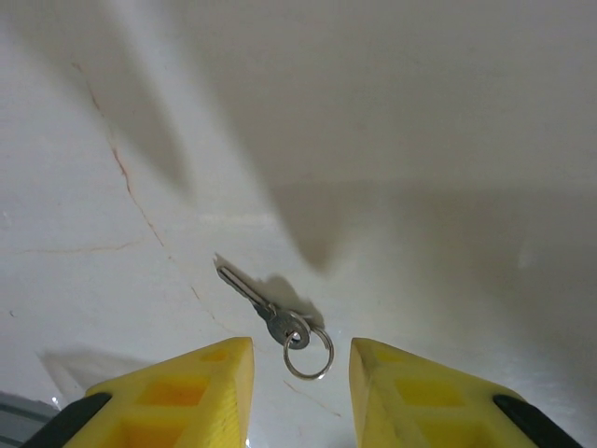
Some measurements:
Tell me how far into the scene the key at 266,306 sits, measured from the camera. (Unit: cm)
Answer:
approximately 10.8 centimeters
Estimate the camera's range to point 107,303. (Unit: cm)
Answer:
approximately 13.1 centimeters
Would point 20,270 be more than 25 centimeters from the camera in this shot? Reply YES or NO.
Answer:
NO
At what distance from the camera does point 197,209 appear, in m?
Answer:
approximately 0.103 meters
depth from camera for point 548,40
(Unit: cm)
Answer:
approximately 6.5 centimeters
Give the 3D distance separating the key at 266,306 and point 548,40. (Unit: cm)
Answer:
approximately 8.9 centimeters
